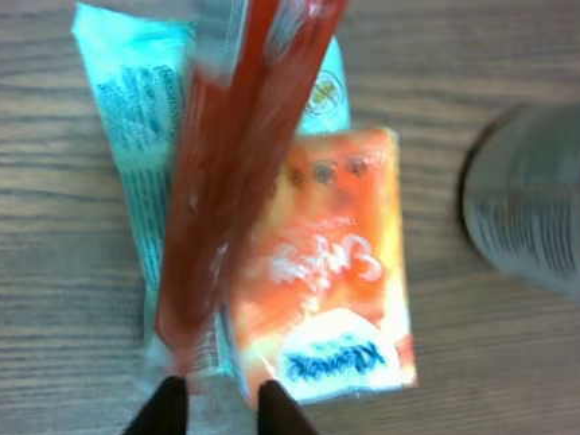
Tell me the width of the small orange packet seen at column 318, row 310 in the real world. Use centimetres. 4.8 centimetres
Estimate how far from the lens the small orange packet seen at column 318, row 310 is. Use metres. 0.123 metres
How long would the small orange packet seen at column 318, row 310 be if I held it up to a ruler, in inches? 2.9 inches
